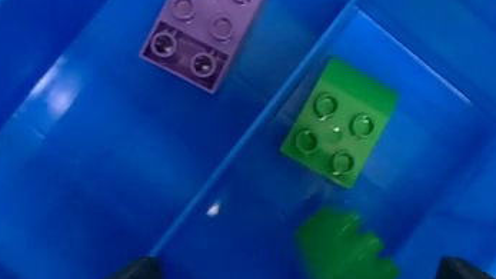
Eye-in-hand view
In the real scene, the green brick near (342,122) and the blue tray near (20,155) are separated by 0.13 metres, point to point.
